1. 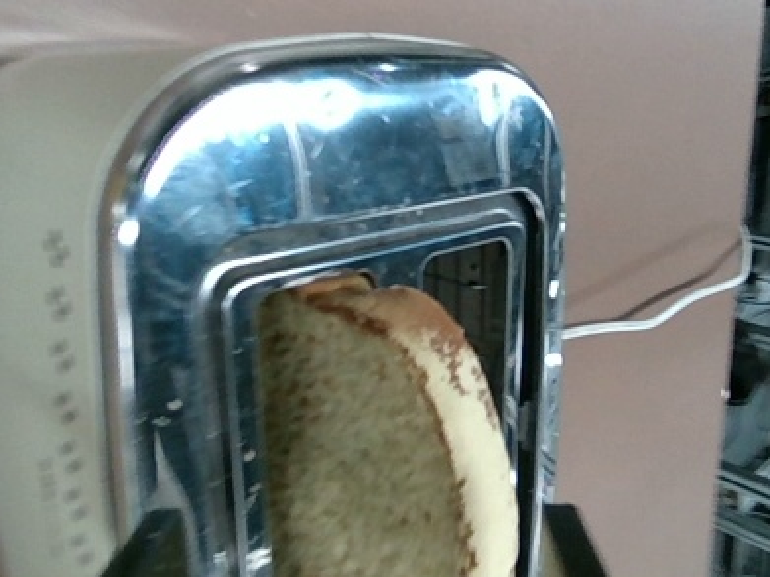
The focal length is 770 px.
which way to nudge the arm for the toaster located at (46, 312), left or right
left

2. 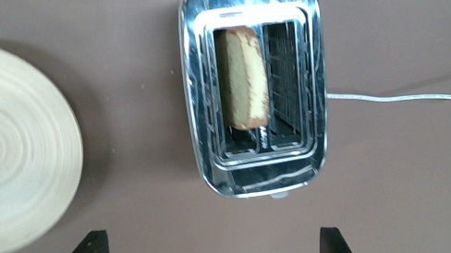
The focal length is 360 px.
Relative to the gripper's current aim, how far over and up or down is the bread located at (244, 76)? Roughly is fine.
right: 2 centimeters, up: 7 centimeters

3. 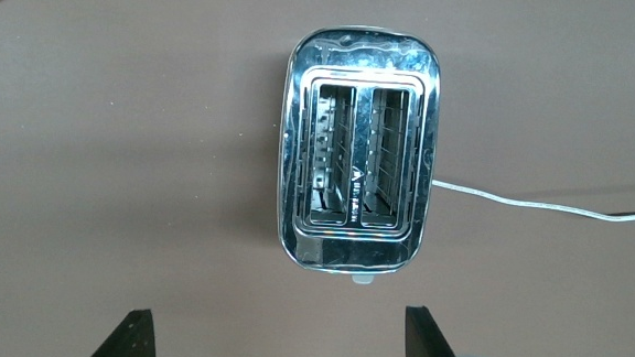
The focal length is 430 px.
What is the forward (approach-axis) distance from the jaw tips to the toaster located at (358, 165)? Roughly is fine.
27 centimeters

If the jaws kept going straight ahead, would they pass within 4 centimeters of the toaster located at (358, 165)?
no

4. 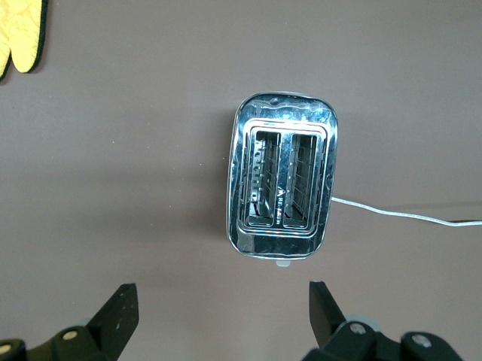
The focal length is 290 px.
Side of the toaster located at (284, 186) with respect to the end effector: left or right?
right

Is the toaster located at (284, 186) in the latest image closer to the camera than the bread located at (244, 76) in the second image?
no

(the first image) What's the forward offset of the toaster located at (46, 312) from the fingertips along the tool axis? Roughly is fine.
3 centimeters

